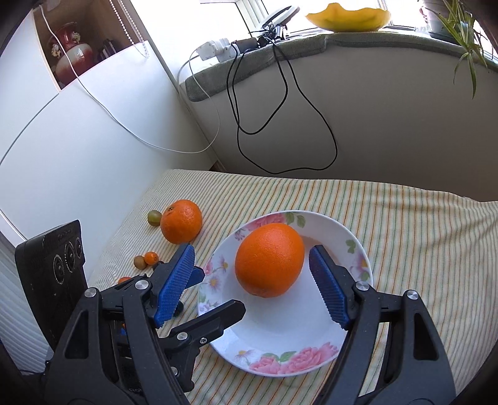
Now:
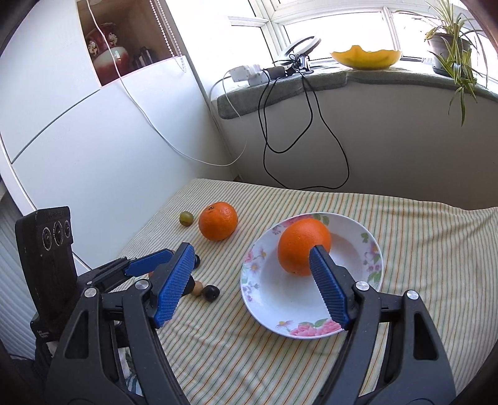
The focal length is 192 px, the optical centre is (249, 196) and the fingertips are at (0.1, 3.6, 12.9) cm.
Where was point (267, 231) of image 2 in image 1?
[230, 235]
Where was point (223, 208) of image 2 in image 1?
[183, 208]
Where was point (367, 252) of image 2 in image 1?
[353, 266]
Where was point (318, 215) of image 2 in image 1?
[291, 214]
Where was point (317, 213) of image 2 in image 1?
[290, 212]
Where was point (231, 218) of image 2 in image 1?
[192, 219]
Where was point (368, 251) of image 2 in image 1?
[354, 266]
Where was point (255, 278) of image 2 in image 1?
[214, 296]
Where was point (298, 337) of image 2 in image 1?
[259, 373]
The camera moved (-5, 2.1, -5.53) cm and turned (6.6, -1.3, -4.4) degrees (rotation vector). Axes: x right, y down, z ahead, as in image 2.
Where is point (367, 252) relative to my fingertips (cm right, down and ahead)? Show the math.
In image 1: (353, 266)
Lens distortion: noticeable, but triangulation still works here
Corrected for the turn = (353, 266) rotated by (-6.6, 1.3, 4.4) degrees = (358, 302)
Parallax in y = 302 − 252 = 50 px
Pixels from centre = 302 − 196 = 106 px
Depth = (focal length × move down − pixels from centre × move ahead) ÷ parallax = (192 × 2.1 − 106 × (-5.53)) ÷ 50 = (403.2 − (-586.18)) ÷ 50 = 989.38 ÷ 50 = 19.8 cm
Right of the camera ≈ 14.5 cm
Down from the camera ≈ 6.9 cm
Offset = (right, down, depth) − fingertips = (14.5, 6.9, 19.8) − (0.1, 3.6, 12.9) = (14.4, 3.3, 6.9) cm
Would the fingertips close on that exact spot? no
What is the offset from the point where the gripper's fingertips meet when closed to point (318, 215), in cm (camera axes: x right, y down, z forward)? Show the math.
In image 1: (291, 214)
Lens distortion: small
Corrected for the turn = (291, 214) rotated by (-6.6, 1.3, 4.4) degrees = (294, 240)
Parallax in y = 240 − 215 = 25 px
Pixels from centre = 240 − 196 = 44 px
Depth = (focal length × move down − pixels from centre × move ahead) ÷ parallax = (192 × 2.1 − 44 × (-5.53)) ÷ 25 = (403.2 − (-243.32)) ÷ 25 = 646.52 ÷ 25 = 25.9 cm
Right of the camera ≈ 9.7 cm
Down from the camera ≈ 2.6 cm
Offset = (right, down, depth) − fingertips = (9.7, 2.6, 25.9) − (0.1, 3.6, 12.9) = (9.6, -1.0, 13.0) cm
Would the fingertips close on that exact spot? no
